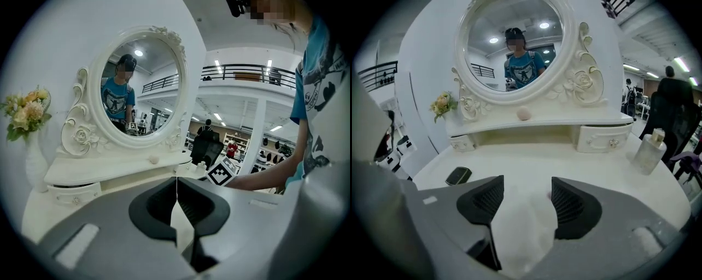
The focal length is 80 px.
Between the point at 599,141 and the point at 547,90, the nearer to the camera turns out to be the point at 599,141.
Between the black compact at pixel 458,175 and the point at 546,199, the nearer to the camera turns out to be the point at 546,199.
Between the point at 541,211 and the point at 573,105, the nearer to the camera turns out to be the point at 541,211.
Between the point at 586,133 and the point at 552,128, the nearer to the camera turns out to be the point at 586,133.
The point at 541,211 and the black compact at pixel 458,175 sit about 22 centimetres from each other.
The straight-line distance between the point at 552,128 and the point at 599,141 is 18 centimetres.
